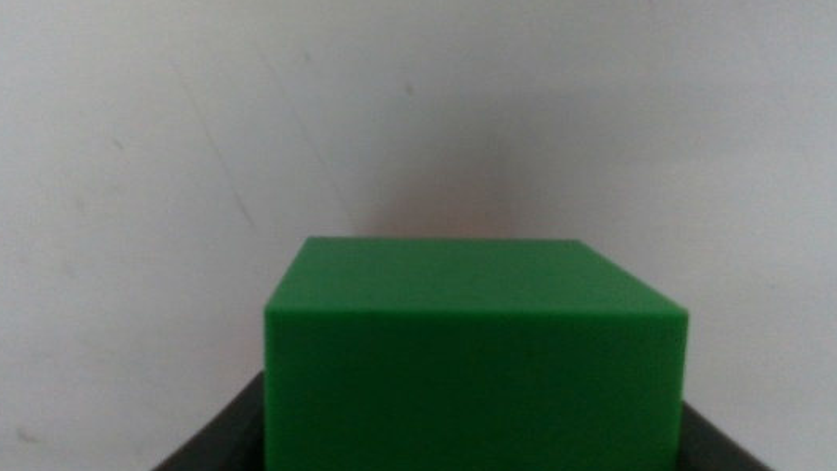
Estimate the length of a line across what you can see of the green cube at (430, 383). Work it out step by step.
Real size ≈ 5.6 cm
Edge pixels: (265, 383), (682, 383)
Size in the image = 682 − 265 = 417 px
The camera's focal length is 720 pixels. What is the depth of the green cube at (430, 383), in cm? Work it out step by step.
Distance = focal length × real size ÷ size in the image = 720 × 5.6 ÷ 417 = 9.7 cm
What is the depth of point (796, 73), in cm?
20.6
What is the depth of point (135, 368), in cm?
20.3
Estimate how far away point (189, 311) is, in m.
0.20
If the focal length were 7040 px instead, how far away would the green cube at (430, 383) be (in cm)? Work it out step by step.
Distance = focal length × real size ÷ size in the image = 7040 × 5.6 ÷ 417 = 94.5 cm
